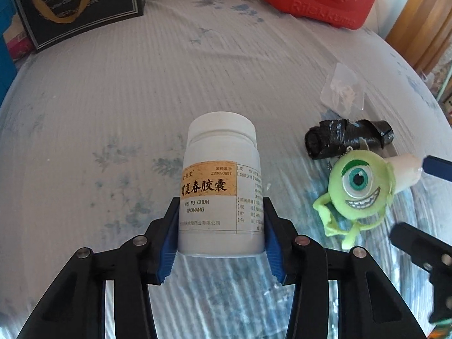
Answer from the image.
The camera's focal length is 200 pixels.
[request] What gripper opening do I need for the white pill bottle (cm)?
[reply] 4.1
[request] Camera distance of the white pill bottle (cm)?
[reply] 8.6
